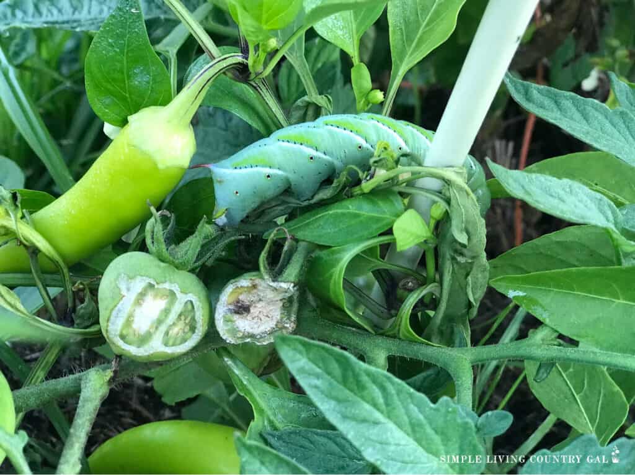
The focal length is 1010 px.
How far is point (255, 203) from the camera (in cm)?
34.6
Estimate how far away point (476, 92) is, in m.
0.33
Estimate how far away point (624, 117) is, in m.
0.32
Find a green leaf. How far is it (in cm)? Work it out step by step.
Location: (560, 197)
Opposite edges: (487, 164), (621, 221)
Apparent size = √((621 - 487)² + (221 - 164)²) = 146 px
Actual size ≈ 4.2 cm
Distance = focal length × actual size / apparent size = 1010 × 4.2 / 146 = 29.1 cm
